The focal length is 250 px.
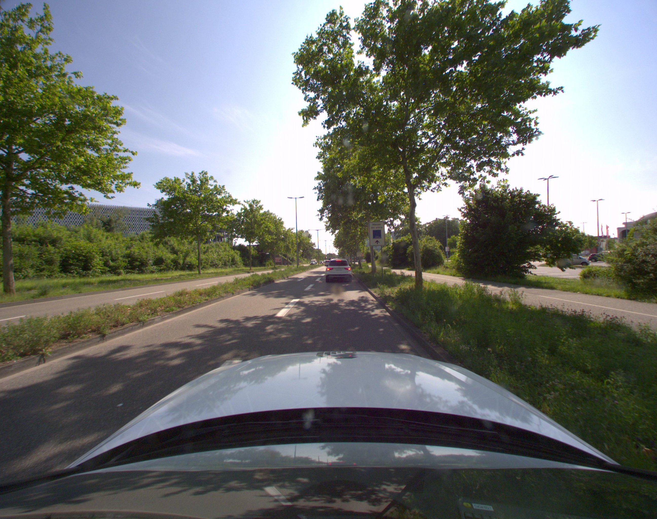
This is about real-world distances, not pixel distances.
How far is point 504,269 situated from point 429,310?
15.4 meters

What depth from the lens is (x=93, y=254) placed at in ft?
83.6

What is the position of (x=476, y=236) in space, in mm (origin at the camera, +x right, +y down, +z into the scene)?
(9505, -1439, 16350)

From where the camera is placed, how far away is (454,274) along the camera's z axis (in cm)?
1966

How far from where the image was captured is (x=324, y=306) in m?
8.12

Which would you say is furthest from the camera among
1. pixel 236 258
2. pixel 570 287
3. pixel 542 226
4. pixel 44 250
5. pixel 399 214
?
pixel 236 258

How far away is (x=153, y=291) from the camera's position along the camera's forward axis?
13944 mm

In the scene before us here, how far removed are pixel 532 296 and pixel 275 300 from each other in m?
9.50

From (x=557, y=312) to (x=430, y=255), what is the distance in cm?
2305

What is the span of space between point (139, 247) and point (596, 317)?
135 ft

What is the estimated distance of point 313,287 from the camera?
45.9ft

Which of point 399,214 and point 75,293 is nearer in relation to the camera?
point 75,293

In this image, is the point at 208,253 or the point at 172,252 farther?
the point at 208,253

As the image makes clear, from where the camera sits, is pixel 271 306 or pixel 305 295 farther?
pixel 305 295

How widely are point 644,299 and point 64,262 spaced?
39206 mm

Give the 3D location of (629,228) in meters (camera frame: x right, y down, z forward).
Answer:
(11.02, -1.08, 9.13)

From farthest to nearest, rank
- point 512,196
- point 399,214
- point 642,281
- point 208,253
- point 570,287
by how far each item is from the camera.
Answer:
1. point 208,253
2. point 399,214
3. point 512,196
4. point 570,287
5. point 642,281

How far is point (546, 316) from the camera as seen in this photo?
583 cm

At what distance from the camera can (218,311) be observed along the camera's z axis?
7619mm

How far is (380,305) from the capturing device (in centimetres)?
783

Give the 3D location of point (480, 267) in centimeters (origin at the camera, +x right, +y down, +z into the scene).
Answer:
(1031, 68, 1724)

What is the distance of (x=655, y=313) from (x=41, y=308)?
1846 cm

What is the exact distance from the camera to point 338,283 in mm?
15913
